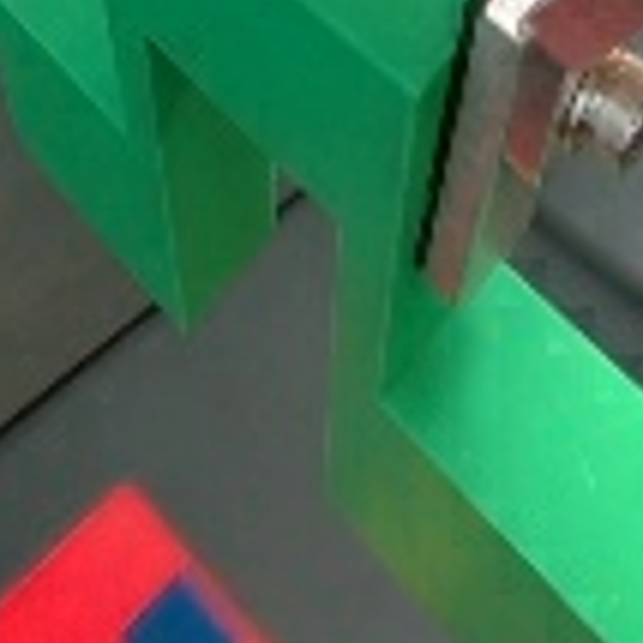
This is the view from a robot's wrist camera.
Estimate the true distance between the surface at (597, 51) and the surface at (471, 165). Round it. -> 2cm
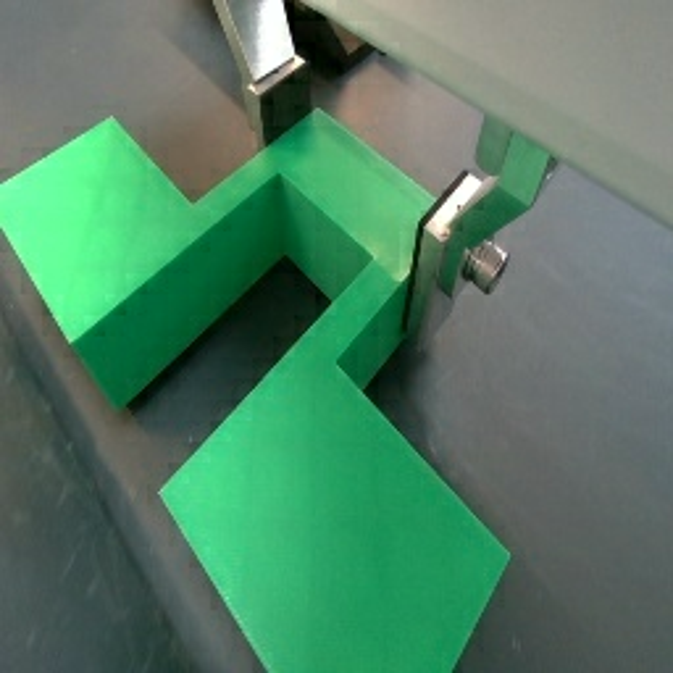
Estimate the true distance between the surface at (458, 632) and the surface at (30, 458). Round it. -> 12cm
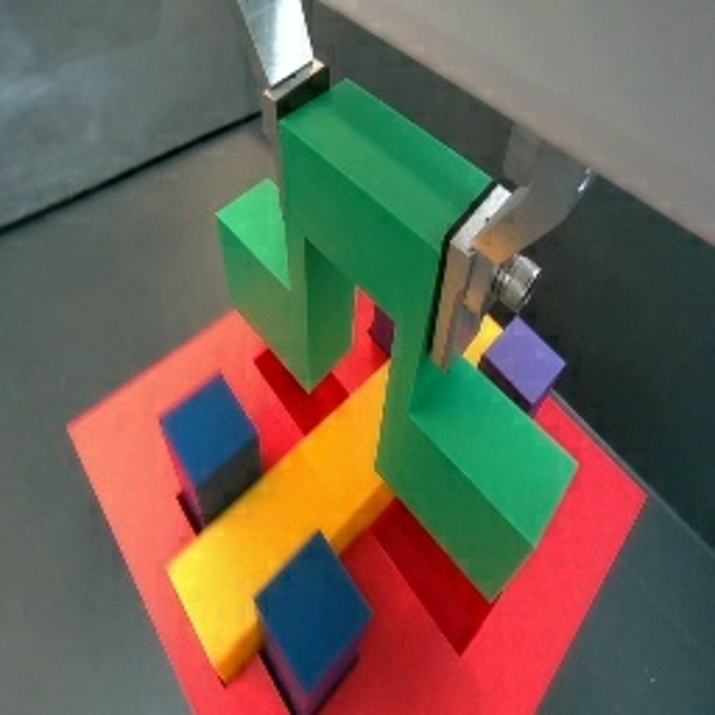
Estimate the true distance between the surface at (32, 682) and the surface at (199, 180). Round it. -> 33cm
